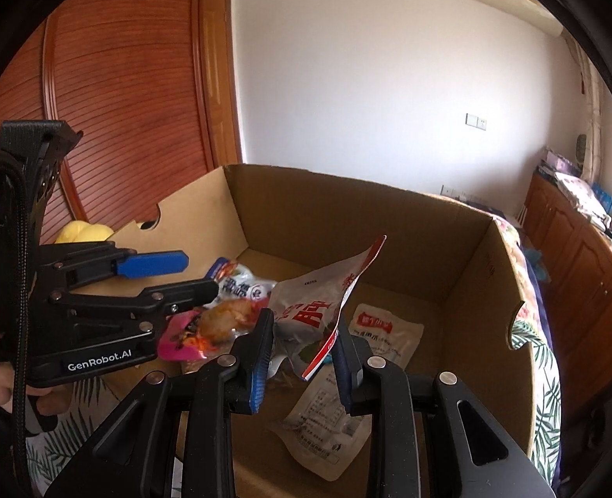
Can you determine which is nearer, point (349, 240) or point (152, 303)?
point (152, 303)

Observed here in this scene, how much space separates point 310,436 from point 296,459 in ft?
0.07

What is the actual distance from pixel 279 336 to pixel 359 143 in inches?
72.33

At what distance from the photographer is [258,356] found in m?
0.08

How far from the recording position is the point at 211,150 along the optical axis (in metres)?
1.05

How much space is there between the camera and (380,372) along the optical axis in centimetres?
7.0

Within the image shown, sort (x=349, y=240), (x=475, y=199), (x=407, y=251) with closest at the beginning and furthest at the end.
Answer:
(x=407, y=251)
(x=349, y=240)
(x=475, y=199)

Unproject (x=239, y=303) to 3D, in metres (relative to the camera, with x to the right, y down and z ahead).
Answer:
(-0.061, 0.050, 0.211)

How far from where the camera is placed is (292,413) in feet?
0.51

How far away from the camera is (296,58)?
1409 mm

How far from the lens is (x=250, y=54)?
1.48 meters

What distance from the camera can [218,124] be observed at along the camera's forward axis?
1.68 meters

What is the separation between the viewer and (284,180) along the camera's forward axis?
0.811 ft

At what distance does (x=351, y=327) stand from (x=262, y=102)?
2047 mm

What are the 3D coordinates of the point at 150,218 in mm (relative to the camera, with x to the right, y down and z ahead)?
(-630, -126, 823)

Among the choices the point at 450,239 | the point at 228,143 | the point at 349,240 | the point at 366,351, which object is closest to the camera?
the point at 366,351

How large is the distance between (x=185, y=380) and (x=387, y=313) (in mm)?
211

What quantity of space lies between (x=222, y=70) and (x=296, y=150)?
3.172 ft

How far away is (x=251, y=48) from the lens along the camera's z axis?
1.44 metres

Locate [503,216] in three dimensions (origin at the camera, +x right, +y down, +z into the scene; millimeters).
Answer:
(1539, -264, 1396)

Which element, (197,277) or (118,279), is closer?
(118,279)

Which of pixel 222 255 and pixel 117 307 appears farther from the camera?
pixel 222 255

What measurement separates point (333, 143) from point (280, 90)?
0.63 meters
